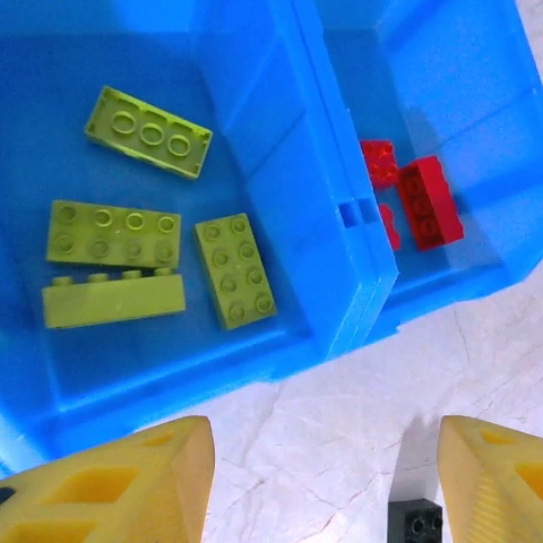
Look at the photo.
If a crop box centered on the lime green lego at [128, 125] were slid until it was centered on the red lego at [427, 200], would it slide right or left?
right
Hauling the red lego at [427, 200] over to the lime green lego at [128, 125], which side of the red lego at [427, 200] is the trailing side, left or right?
right
